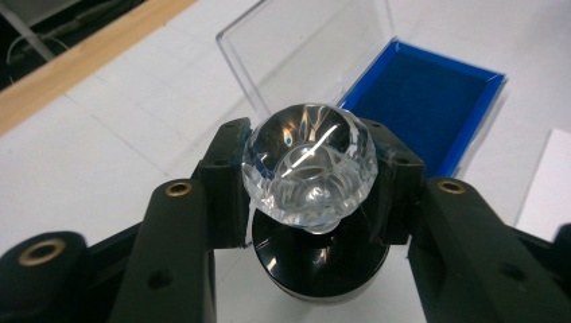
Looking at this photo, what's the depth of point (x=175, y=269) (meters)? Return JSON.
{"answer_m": 0.054}
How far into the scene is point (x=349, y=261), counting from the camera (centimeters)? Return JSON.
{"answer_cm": 9.9}
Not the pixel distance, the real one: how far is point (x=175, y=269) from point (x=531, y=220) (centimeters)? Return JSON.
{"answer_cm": 19.2}
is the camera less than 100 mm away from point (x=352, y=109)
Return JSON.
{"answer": false}
